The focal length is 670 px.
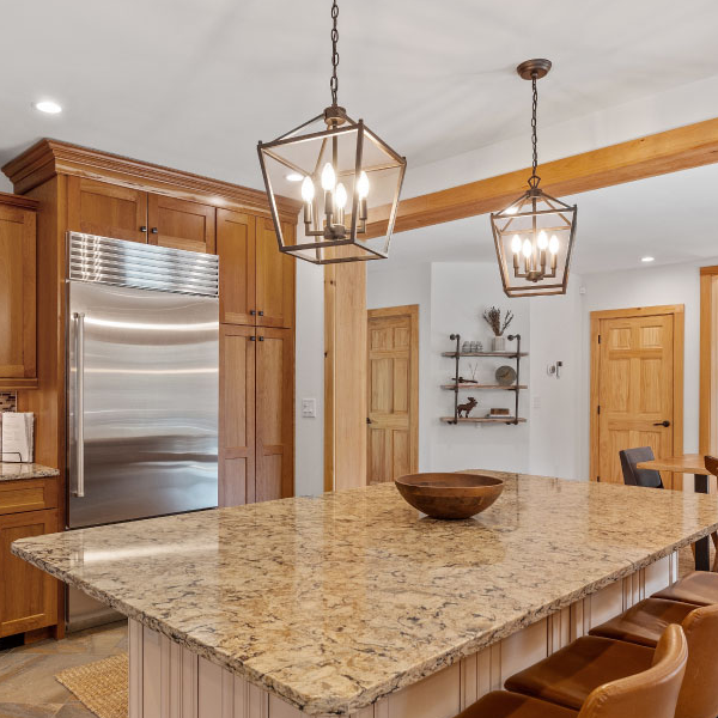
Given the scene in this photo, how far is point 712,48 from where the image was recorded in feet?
8.70

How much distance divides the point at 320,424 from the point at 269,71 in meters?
2.52

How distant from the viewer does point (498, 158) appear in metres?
3.58

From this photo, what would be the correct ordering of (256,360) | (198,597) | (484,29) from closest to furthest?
(198,597)
(484,29)
(256,360)

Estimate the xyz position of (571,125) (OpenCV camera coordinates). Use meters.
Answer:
(1.00, -1.10, 3.31)

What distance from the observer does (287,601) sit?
1.29 metres

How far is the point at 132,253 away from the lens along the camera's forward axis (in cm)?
363

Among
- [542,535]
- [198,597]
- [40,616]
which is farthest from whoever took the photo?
[40,616]

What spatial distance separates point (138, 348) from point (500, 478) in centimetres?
201

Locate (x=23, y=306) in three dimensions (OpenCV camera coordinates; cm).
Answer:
(-182, -28, 353)

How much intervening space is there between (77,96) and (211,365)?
160 cm

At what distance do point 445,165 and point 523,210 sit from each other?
981mm

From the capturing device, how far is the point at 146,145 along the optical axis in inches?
137

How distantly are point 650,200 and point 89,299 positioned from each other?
3.78 m

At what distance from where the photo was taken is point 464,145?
3.59 meters

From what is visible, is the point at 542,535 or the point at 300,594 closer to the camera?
the point at 300,594

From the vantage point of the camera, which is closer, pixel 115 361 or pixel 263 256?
pixel 115 361

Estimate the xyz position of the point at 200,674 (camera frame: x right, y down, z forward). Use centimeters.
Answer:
(-37, 73, 151)

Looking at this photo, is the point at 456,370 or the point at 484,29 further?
the point at 456,370

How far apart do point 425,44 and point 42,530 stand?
2844 millimetres

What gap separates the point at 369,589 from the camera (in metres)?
1.37

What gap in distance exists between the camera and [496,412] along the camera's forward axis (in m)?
6.80

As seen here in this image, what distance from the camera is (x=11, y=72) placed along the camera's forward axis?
2.66 m
